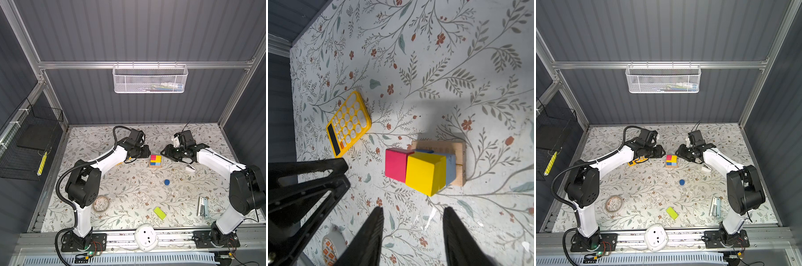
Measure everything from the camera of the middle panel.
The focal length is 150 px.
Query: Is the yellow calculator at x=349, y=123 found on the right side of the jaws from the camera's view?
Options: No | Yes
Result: No
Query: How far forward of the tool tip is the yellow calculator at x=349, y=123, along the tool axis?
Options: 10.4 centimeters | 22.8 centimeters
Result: 22.8 centimeters
